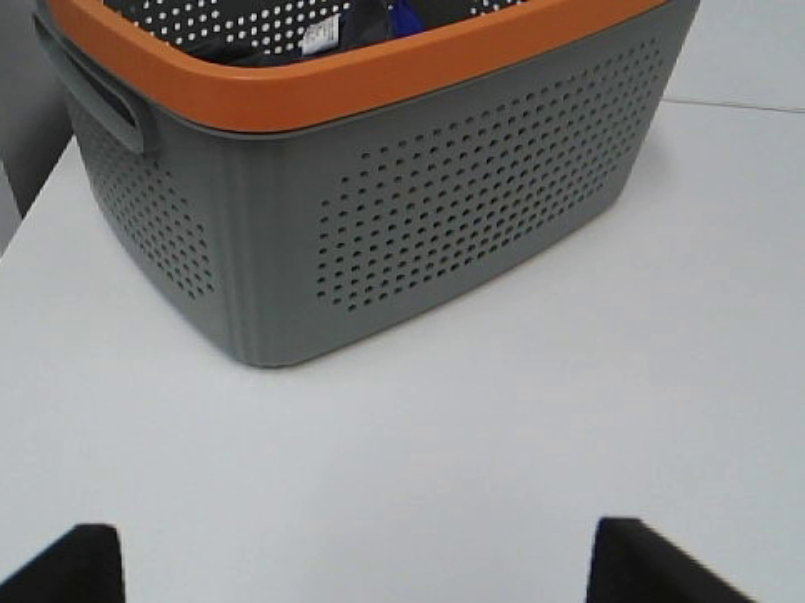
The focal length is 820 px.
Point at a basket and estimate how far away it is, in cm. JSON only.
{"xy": [307, 204], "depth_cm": 38.4}
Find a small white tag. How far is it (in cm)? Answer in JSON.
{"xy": [320, 37], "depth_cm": 57.8}
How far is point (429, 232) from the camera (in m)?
0.45
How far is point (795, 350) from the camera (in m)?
0.51
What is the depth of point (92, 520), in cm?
42.1
